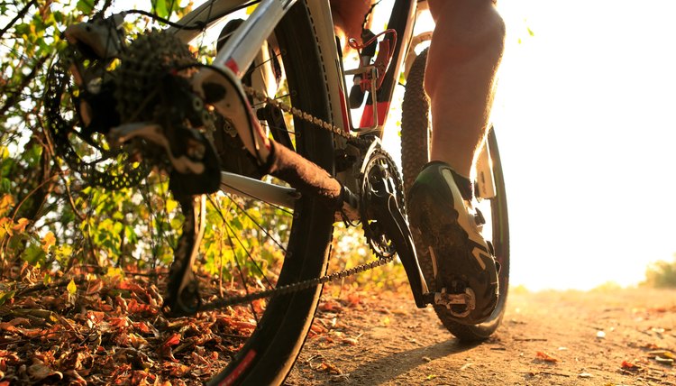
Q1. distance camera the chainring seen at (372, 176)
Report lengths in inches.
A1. 55.7

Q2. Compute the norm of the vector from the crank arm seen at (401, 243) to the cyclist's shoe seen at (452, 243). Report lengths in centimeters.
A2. 9.4

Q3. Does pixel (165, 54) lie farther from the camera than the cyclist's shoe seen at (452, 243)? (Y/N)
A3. N.

